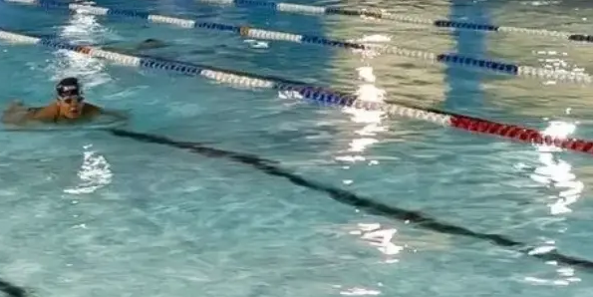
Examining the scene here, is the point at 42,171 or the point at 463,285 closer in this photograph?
the point at 463,285

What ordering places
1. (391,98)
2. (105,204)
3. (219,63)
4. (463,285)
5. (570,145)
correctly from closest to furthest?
(463,285)
(105,204)
(570,145)
(391,98)
(219,63)

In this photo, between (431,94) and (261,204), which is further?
(431,94)

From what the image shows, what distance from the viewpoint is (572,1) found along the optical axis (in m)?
14.7

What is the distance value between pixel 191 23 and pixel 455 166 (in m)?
6.61

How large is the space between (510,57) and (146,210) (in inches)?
210

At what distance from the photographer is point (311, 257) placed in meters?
4.56

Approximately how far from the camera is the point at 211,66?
937cm

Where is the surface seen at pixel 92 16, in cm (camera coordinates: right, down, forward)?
(-224, -145, 1310)

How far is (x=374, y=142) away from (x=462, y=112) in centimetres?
113

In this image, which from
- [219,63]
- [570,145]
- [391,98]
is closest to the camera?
[570,145]

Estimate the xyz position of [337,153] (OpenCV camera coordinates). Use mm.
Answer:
(209, 28, 6300)

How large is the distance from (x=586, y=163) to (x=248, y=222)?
196 centimetres

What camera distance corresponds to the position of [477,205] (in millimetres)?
5342

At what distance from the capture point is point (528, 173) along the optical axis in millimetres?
5920

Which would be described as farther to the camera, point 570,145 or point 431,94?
point 431,94

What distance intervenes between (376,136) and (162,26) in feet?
19.1

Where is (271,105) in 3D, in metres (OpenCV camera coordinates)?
(-0.16, -0.28, 7.75)

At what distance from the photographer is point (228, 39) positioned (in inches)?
438

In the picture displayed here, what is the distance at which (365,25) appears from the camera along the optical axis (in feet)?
40.1

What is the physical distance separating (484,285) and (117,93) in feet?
14.3

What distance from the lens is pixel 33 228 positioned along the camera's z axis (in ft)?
16.0

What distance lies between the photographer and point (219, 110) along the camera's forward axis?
7579 millimetres
